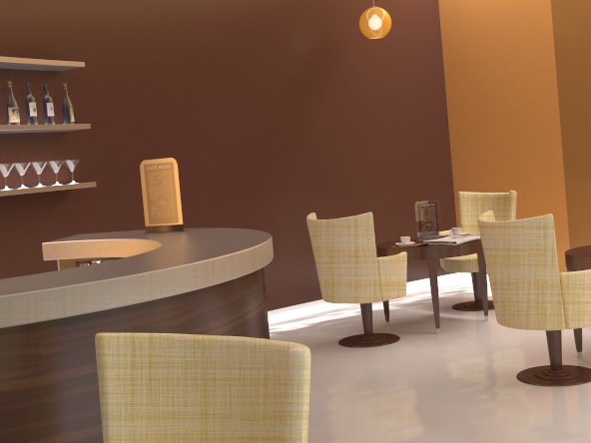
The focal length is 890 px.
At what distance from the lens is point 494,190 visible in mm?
8858

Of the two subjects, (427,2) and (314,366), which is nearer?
(314,366)

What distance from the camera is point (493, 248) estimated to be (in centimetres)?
519

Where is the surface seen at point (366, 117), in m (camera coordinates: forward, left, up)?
(8.75, -0.71, 1.04)

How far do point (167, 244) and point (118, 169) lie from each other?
2.96 metres

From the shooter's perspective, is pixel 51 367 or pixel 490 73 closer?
pixel 51 367

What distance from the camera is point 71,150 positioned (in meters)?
6.56

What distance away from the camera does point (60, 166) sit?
20.6 ft

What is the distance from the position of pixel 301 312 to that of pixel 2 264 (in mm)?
3190

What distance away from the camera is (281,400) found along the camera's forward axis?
217 cm

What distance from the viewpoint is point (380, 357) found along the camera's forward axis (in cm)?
628

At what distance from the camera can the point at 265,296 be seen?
4.03 meters

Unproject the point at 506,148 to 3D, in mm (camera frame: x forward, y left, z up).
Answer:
(8648, -2074, 721)

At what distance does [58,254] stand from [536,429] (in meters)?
2.72

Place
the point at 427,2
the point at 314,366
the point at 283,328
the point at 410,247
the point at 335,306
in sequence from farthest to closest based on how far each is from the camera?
1. the point at 427,2
2. the point at 335,306
3. the point at 283,328
4. the point at 410,247
5. the point at 314,366

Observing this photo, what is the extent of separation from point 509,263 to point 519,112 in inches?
146

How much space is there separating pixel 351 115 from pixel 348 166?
19.8 inches

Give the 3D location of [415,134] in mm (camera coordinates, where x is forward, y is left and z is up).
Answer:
(9090, -1241, 902)

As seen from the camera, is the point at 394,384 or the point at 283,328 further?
the point at 283,328

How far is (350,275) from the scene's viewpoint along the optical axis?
256 inches

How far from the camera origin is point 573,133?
26.0 ft

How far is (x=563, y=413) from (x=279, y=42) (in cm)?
465

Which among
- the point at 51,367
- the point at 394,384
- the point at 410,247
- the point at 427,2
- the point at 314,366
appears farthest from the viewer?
the point at 427,2
